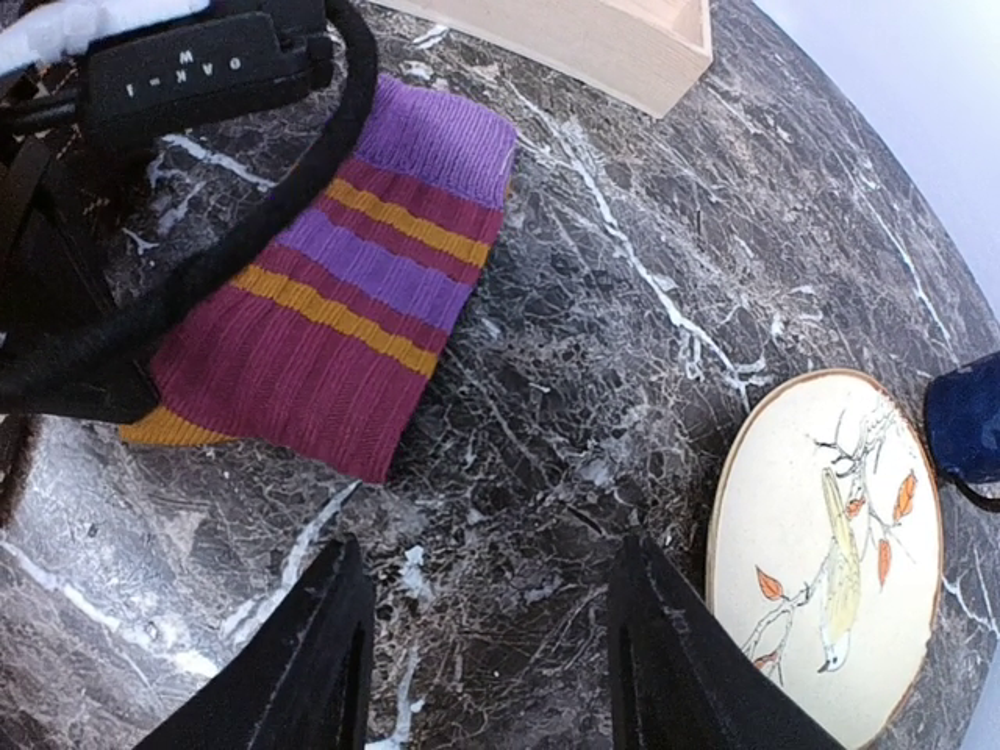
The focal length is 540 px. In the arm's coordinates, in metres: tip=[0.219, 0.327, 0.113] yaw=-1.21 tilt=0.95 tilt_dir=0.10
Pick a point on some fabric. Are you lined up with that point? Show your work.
Fabric: pixel (310, 358)
Spot straight below the gripper: (393, 551)
Gap right in the image ≈ -0.032 m
Gap up in the image ≈ 0.060 m
Image right, in the arm's axes = (cos(yaw), sin(yaw)) = (cos(-1.21), sin(-1.21)) = (0.353, -0.936)
Image up, in the arm's axes = (-sin(yaw), cos(yaw)) = (0.936, 0.353)
Move = gap right · image right + gap up · image up = -0.032 · (0.353, -0.936) + 0.060 · (0.936, 0.353) = (0.045, 0.051) m
New position = tip + move = (0.219, 0.327) + (0.045, 0.051) = (0.264, 0.378) m
Length of the move = √(0.045² + 0.051²) = 0.068 m
Lined up (within 0.02 m)? 0.068 ≥ 0.02, so no
